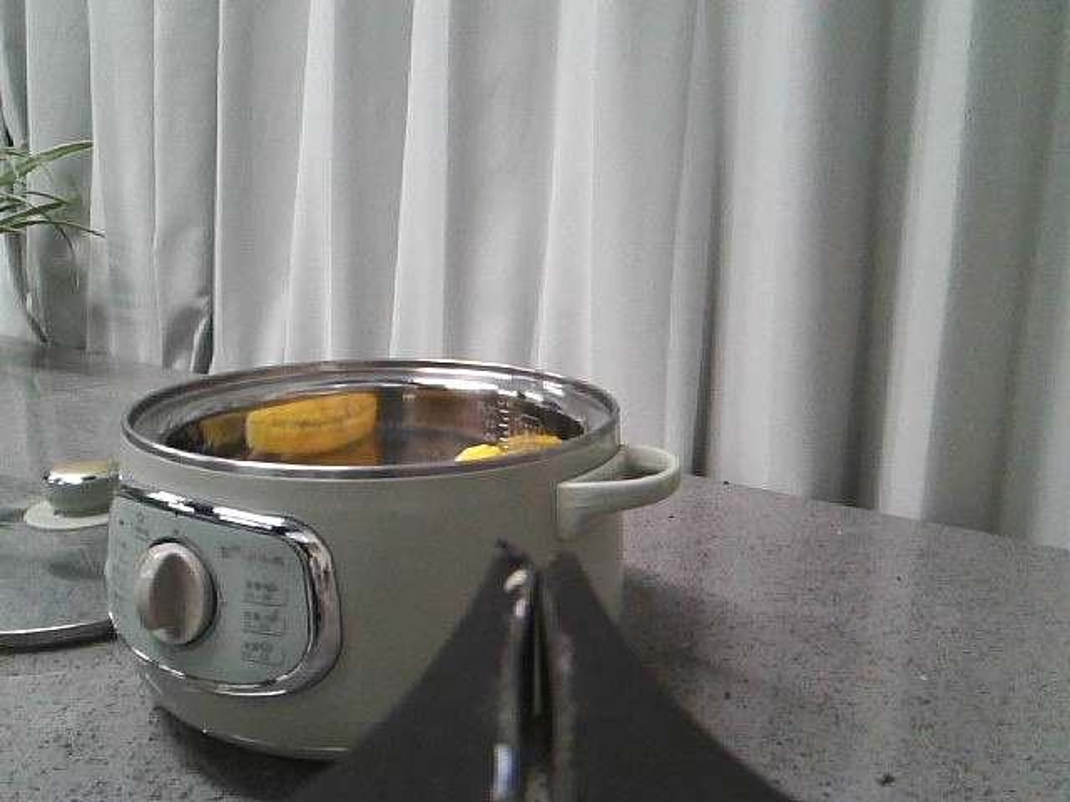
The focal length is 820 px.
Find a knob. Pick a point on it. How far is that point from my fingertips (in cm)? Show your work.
Where the fingertips would meet: pixel (546, 605), depth: about 11.7 cm
Knob: pixel (173, 583), depth: about 30.3 cm
Ahead = object depth - fingertip depth = 30.3 - 11.7 = 18.6 cm
Right of the fingertips: about -13.6 cm
Down from the fingertips: about 4.2 cm
Total distance = sqrt(ahead^2 + right^2 + down^2) = sqrt(18.6^2 + (-13.6)^2 + 4.2^2) = 23.4 cm
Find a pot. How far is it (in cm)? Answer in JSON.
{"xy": [303, 530], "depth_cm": 29.1}
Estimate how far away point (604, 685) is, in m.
0.078
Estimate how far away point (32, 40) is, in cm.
115.2
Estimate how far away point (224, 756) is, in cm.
34.7
